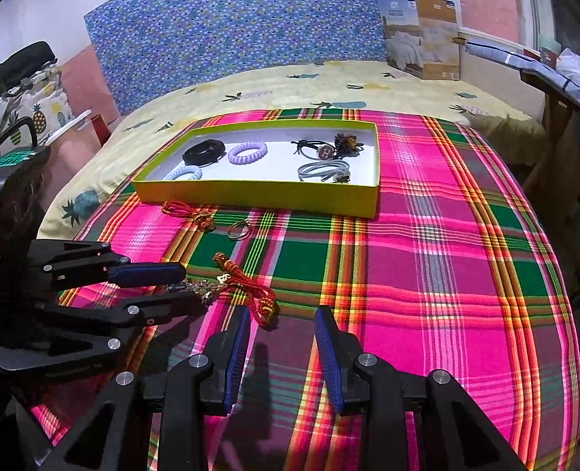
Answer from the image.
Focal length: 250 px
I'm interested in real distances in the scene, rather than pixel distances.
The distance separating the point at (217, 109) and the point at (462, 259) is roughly 872 millimeters.
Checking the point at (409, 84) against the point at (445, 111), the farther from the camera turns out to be the point at (409, 84).
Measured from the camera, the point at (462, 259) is 167 millimeters away.
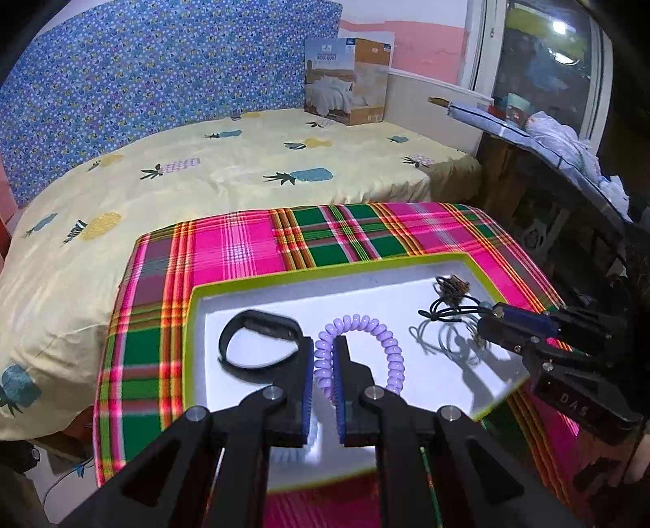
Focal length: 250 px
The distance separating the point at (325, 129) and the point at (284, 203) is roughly 765 millimeters.
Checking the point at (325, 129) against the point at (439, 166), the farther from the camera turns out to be the point at (325, 129).
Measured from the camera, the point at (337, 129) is 1031 millimeters away.
